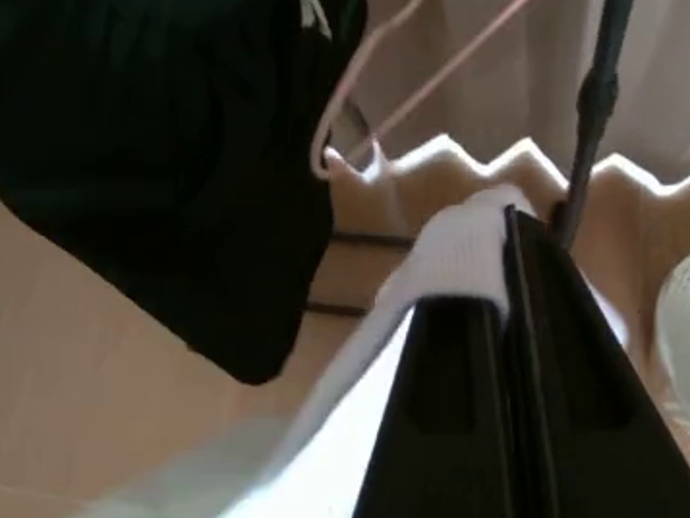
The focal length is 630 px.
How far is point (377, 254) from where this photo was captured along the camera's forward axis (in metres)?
1.404

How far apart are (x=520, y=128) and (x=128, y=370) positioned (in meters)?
0.994

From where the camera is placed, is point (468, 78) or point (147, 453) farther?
point (147, 453)

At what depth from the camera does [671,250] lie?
1.227 meters

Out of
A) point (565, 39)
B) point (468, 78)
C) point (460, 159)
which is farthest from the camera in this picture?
point (460, 159)

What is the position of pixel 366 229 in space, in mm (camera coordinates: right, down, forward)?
(55, -67, 1425)

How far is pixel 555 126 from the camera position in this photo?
1.115 meters

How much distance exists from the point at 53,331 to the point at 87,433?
0.838ft

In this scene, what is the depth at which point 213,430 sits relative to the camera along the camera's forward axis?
4.545 ft

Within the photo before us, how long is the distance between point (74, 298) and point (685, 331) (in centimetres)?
134.3

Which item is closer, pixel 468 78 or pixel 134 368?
pixel 468 78

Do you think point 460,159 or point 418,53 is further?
point 460,159

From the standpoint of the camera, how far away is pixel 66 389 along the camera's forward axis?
1.491 metres

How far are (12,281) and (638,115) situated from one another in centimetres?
144.2

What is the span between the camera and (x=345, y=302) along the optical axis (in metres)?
1.391

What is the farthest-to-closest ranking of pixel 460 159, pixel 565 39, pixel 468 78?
pixel 460 159
pixel 468 78
pixel 565 39

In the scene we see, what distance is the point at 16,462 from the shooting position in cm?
146.9

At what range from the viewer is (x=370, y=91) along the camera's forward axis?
3.718ft

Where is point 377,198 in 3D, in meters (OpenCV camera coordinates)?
(0.082, -0.138, 1.440)

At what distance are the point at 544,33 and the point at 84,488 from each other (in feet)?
4.199

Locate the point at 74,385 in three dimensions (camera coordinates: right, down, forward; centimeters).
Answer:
(-58.3, 28.0, 149.0)

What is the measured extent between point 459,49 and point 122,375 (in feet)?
3.328

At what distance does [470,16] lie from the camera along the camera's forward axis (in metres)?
0.886
